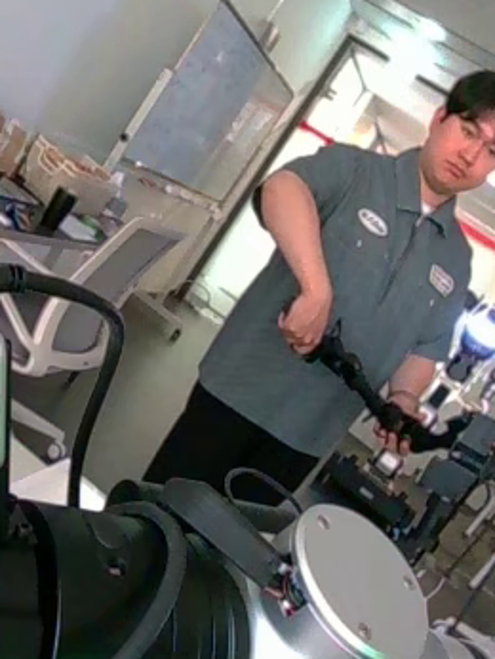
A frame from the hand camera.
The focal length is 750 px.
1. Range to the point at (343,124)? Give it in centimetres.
572.7
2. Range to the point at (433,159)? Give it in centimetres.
146.7
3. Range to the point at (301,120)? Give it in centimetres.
582.3
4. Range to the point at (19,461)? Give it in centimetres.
101.2
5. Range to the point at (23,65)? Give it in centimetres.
298.2
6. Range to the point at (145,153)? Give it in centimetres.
406.4
